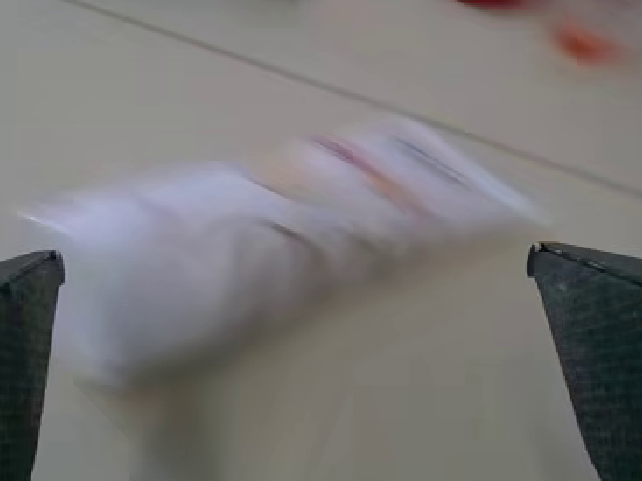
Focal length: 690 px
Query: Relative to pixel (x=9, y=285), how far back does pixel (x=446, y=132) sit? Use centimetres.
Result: 19.9
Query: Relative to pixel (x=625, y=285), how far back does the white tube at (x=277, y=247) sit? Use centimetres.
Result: 8.9
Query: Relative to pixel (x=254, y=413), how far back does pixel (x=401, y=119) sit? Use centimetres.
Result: 12.4
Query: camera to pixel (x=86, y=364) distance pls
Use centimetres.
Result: 13.9
